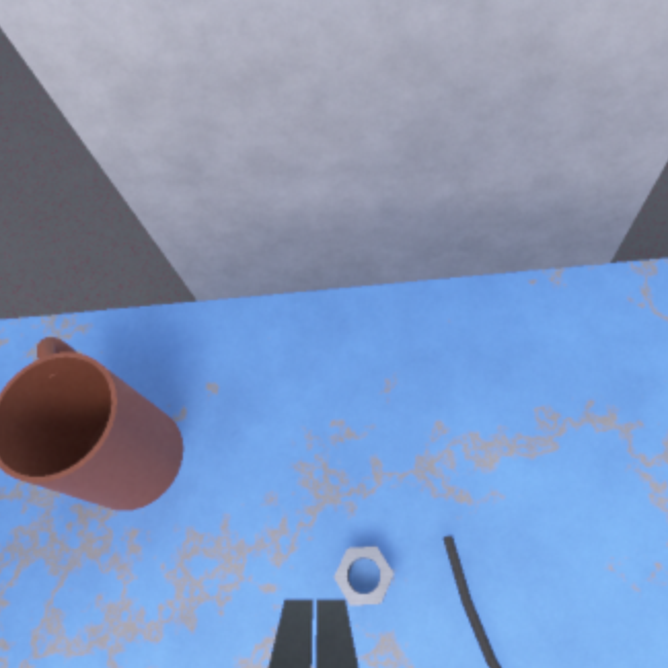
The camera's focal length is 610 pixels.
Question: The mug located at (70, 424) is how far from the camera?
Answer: 16.8 in

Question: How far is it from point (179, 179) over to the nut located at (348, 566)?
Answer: 23.5 in

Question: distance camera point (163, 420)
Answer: 16.6 in

